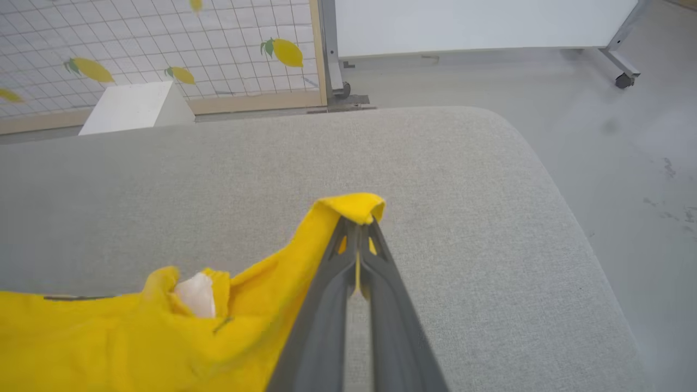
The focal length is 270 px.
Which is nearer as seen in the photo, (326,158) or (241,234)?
(241,234)

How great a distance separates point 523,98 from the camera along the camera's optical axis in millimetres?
1025

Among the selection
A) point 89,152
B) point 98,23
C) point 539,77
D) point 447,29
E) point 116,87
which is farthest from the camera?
point 539,77

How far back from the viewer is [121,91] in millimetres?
811

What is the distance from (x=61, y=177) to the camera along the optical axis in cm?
35.4

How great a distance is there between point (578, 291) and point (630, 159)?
920mm

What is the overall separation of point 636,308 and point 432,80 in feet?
3.080

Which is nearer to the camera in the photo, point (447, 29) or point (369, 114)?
point (369, 114)

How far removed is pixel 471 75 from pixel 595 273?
0.995m

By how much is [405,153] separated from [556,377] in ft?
0.969

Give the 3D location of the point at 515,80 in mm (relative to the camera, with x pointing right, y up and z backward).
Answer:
(678, 462, -1084)

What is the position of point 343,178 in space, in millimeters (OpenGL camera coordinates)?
(-7, 19, -351)

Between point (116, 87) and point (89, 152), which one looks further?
point (116, 87)

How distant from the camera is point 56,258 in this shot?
0.287 metres

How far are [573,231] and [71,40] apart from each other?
1.203 metres

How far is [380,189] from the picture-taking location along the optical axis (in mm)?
344

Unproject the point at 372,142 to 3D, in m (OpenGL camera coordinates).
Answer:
(0.034, 0.074, -0.393)

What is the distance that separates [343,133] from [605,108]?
1.174m

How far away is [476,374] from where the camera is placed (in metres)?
0.246

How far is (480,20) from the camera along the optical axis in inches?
37.37

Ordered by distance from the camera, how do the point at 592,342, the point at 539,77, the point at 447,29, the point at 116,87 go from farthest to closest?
the point at 539,77 > the point at 447,29 > the point at 116,87 > the point at 592,342

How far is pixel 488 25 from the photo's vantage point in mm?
965

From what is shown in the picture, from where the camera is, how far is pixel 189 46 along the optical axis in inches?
29.55
